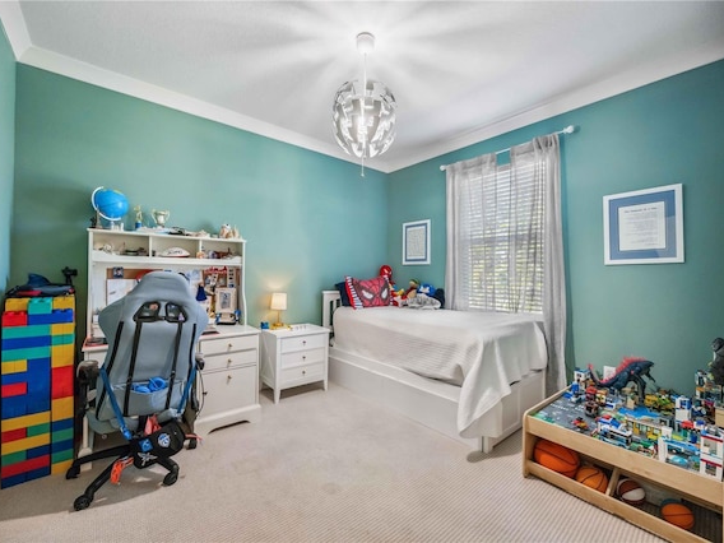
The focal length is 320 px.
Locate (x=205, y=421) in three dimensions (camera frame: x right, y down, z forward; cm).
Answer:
(-114, 109, 236)

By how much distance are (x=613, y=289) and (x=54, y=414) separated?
12.9 ft

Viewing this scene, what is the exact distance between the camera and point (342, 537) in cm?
145

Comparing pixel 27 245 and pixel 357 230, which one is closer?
pixel 27 245

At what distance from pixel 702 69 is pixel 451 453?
125 inches

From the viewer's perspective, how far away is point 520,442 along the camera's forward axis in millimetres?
2255

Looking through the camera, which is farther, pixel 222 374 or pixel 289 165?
pixel 289 165

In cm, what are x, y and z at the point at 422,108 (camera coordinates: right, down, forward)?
(58, -156, 305)

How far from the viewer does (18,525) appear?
1.52 m

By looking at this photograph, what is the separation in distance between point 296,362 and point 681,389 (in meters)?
3.01

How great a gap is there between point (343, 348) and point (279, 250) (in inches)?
50.1

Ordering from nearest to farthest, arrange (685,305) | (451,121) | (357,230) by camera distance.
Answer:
(685,305) → (451,121) → (357,230)

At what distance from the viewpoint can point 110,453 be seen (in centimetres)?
186

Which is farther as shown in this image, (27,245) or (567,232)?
(567,232)

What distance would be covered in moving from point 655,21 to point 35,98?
417cm

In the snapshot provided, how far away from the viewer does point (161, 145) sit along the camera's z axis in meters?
2.81

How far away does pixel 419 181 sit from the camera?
416cm

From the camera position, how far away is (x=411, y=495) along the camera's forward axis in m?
1.74

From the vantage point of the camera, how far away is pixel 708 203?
7.02 ft

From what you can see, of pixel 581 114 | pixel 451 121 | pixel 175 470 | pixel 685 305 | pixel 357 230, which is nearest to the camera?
pixel 175 470

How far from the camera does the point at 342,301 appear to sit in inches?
148

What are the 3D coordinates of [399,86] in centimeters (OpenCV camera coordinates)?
(32, -156, 269)

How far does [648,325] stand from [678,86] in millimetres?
1760
